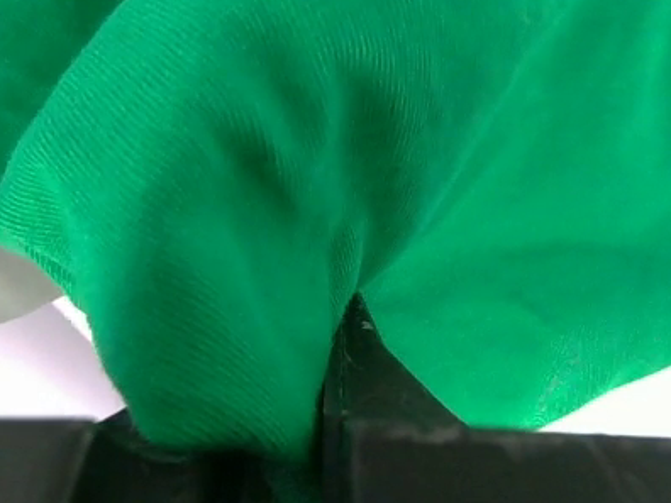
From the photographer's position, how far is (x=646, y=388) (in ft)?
0.88

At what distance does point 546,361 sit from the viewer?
20.1 cm

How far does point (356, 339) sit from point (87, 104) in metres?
0.06

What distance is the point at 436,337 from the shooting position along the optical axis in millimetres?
181

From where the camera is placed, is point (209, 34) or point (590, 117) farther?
point (590, 117)

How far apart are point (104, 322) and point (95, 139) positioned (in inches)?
0.97

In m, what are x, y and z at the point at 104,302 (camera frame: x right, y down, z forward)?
(-0.028, 0.006, 0.080)

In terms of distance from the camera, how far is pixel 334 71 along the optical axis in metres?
0.10

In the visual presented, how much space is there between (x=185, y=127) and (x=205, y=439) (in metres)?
0.04

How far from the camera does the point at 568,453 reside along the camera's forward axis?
0.03m

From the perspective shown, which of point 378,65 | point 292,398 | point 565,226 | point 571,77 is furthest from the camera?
point 565,226

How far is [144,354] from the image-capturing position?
0.08 m

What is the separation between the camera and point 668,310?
0.21 metres

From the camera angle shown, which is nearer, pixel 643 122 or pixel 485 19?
pixel 485 19

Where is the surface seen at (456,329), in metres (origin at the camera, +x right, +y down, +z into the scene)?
(0.034, 0.022, 0.186)

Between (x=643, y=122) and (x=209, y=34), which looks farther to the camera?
(x=643, y=122)

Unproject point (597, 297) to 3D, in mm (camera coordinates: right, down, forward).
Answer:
(79, 14, 200)

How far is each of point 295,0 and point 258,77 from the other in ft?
0.04

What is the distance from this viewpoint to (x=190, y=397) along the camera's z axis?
0.254 feet

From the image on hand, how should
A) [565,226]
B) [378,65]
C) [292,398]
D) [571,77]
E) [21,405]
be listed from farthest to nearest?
1. [21,405]
2. [565,226]
3. [571,77]
4. [378,65]
5. [292,398]

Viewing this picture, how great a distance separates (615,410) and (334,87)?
0.766ft

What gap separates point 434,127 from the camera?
0.399 feet

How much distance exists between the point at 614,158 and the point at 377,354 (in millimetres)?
120
